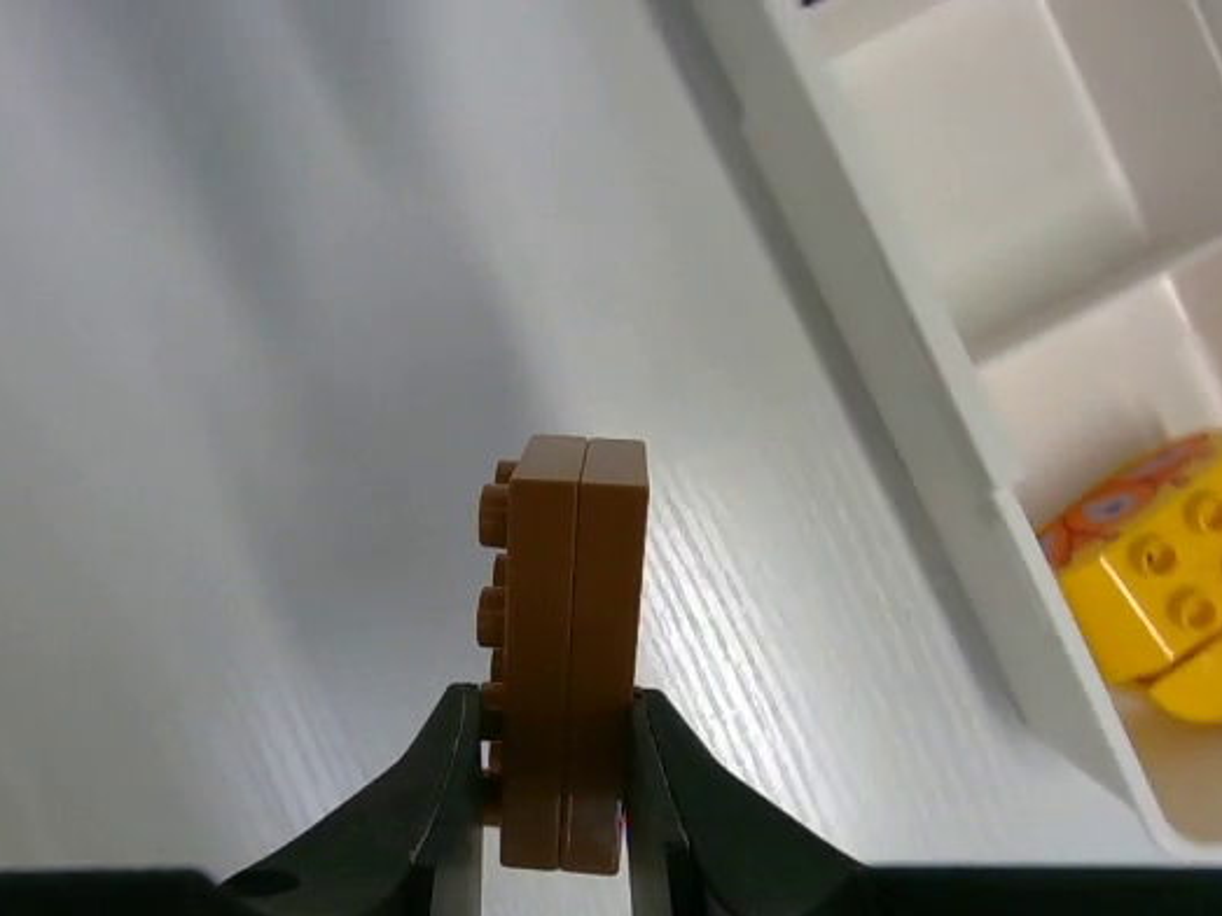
Actual length of the brown lego at (613, 484), please.
A: 7 centimetres
B: 14 centimetres

A

Which is farther away in this picture, the yellow-orange lego at (1183, 547) or the brown lego at (613, 484)?
A: the brown lego
B: the yellow-orange lego

B

What's the depth to the white tray?
A: 24 centimetres
B: 39 centimetres

A

